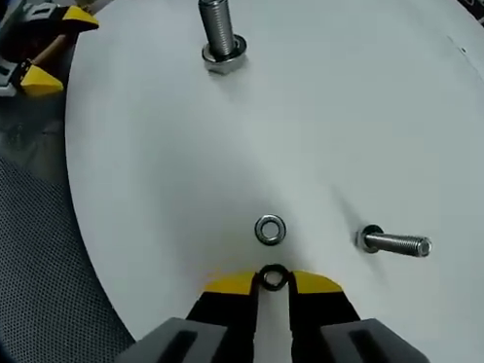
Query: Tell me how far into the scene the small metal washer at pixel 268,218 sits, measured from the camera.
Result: 12.9cm or so.
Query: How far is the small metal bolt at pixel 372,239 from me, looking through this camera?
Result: Depth: 10.9cm.
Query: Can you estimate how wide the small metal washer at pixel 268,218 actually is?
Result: Just about 1.9cm.
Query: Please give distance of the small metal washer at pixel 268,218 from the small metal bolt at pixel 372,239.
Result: My estimate is 6.7cm.
